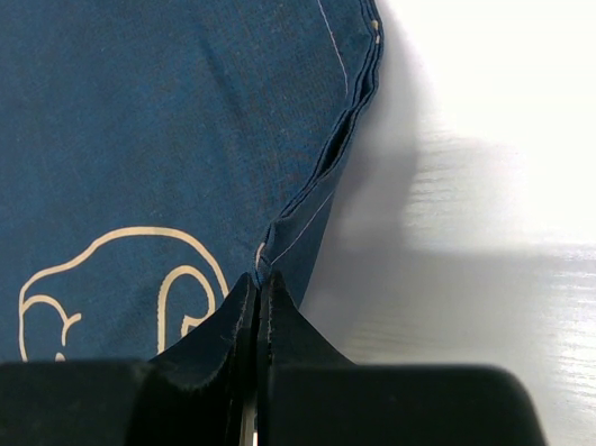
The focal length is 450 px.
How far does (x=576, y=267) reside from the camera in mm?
166

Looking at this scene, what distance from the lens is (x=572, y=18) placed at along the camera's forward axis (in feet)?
0.53

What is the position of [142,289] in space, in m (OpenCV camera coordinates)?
(-0.091, 0.039, 0.254)

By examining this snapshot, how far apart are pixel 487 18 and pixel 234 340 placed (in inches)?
6.18

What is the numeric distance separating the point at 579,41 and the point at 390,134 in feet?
0.24

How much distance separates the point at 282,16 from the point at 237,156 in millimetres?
67

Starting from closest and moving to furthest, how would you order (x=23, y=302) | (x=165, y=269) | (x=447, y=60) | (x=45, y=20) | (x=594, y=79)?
(x=594, y=79) < (x=447, y=60) < (x=165, y=269) < (x=45, y=20) < (x=23, y=302)

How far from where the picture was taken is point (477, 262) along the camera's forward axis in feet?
0.59

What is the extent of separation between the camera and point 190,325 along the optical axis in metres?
0.24

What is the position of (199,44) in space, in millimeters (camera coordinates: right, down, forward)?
(-50, -91, 223)

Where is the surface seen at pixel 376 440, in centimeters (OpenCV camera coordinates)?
(0.5, 1.5, 3.1)

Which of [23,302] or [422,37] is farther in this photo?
[23,302]

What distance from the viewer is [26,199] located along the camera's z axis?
296 mm

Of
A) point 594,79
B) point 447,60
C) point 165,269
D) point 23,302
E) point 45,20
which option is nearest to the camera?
point 594,79

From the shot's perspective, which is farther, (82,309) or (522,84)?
(82,309)

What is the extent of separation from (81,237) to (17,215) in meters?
0.07

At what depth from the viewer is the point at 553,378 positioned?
0.565 feet

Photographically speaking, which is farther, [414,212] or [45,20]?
[45,20]

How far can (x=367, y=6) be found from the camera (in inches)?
7.31

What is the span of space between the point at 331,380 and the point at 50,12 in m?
0.32

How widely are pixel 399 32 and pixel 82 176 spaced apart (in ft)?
0.66

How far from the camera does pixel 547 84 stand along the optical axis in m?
0.17

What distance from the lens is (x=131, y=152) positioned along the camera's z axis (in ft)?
0.81
